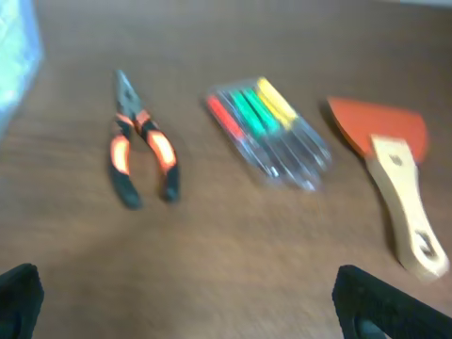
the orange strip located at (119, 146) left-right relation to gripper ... left
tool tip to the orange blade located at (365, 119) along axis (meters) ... 0.23
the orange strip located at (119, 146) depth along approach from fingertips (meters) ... 0.16
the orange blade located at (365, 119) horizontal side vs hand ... right
